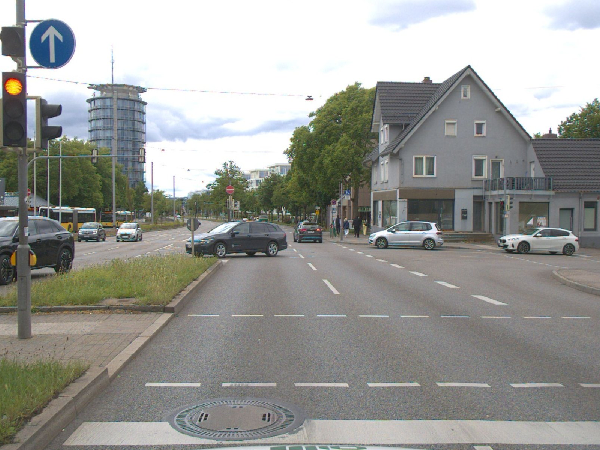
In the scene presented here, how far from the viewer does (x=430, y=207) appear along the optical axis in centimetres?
5100

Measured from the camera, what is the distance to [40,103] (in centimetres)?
748

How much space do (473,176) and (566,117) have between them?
1563cm

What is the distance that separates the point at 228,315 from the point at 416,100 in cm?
4118

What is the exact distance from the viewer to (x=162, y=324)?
856cm

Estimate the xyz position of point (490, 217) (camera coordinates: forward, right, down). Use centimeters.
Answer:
(4422, 1379, -51)

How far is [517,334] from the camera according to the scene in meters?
8.59

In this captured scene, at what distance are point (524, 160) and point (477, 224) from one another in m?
5.50

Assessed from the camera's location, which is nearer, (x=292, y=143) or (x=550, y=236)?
(x=550, y=236)

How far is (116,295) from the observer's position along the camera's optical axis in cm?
1054

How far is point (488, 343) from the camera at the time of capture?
787cm

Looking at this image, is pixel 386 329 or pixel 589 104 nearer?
pixel 386 329

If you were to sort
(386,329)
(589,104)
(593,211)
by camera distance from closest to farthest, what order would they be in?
(386,329), (593,211), (589,104)

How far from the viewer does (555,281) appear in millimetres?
16829

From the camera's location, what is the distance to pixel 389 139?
4744 centimetres

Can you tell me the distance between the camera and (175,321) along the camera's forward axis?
9.12 metres

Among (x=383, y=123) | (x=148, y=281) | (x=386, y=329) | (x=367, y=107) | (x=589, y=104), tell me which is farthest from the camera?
(x=367, y=107)

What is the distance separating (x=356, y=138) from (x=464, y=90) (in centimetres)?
1507

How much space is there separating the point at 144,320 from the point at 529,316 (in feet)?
20.7

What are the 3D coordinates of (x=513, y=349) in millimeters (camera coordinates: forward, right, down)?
(7561, 2643, 1464)

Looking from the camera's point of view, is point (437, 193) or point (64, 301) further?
point (437, 193)

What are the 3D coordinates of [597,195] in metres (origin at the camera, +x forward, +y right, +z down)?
(40.55, 19.69, -1.86)

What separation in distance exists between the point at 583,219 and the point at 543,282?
1070 inches
